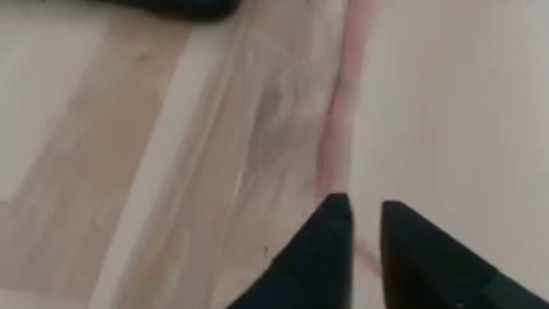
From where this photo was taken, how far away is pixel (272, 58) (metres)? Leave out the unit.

0.256

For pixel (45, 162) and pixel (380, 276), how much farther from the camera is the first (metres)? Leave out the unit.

0.042

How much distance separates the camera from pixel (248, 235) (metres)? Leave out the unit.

0.208

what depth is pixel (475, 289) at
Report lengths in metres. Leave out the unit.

0.067

